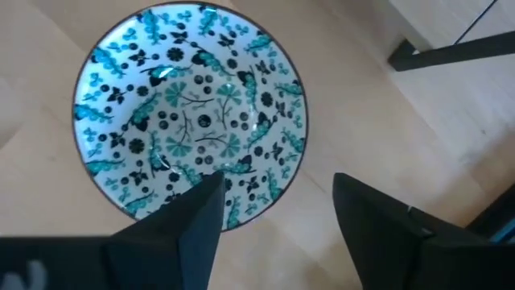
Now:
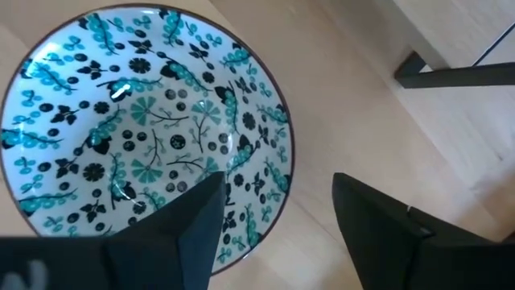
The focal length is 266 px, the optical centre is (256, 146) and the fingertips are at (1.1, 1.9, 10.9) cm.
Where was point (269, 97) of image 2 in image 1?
[287, 75]
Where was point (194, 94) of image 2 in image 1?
[219, 79]
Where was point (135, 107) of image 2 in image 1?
[169, 91]
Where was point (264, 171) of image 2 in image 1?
[281, 139]
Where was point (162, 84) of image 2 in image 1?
[192, 71]
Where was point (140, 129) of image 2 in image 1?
[172, 110]
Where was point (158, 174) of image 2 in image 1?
[188, 149]
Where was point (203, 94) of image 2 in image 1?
[227, 79]
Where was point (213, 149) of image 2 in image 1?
[235, 126]
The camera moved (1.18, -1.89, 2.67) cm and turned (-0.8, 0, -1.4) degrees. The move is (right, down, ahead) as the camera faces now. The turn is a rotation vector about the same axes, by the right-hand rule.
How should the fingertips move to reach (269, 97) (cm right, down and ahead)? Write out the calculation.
Match in image 1: (287, 75)
Lens distortion: small
With the camera's turn undone = (287, 75) rotated by (0.8, 0, 1.4) degrees = (289, 72)
Shift in y = 72 - 97 = -25 px
Pixels from centre = 72 - 146 = -74 px
Depth = (focal length · move down - pixels from centre · move ahead) / shift = (266 · (-1.89) - (-74) · 2.67) / (-25) = (-502.74 - (-197.58)) / (-25) = -305.16 / (-25) = 12.2 cm
Right of the camera = (x - centre x) · depth / focal length = (269 - 256) · 12.2 / 266 = 0.6 cm
Down from the camera = (y - centre y) · depth / focal length = (97 - 146) · 12.2 / 266 = -2.2 cm
Offset = (right, down, depth) - fingertips = (0.6, -2.2, 12.2) - (1.1, 1.9, 10.9) = (-0.5, -4.1, 1.3) cm
Between the fingers? no
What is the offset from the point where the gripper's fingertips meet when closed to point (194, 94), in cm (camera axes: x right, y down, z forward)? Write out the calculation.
Match in image 1: (219, 79)
Lens distortion: small
With the camera's turn undone = (219, 79) rotated by (0.8, 0, 1.4) degrees = (221, 74)
Shift in x = 221 - 194 = 27 px
Pixels from centre = 221 - 256 = -35 px
Depth = (focal length · move right - pixels from centre · move ahead) / shift = (266 · 1.18 - (-35) · 2.67) / 27 = (313.88 - (-93.45)) / 27 = 407.33 / 27 = 15.1 cm
Right of the camera = (x - centre x) · depth / focal length = (194 - 256) · 15.1 / 266 = -3.5 cm
Down from the camera = (y - centre y) · depth / focal length = (94 - 146) · 15.1 / 266 = -3.0 cm
Offset = (right, down, depth) - fingertips = (-3.5, -3.0, 15.1) - (1.1, 1.9, 10.9) = (-4.6, -4.9, 4.2) cm
Between the fingers? no
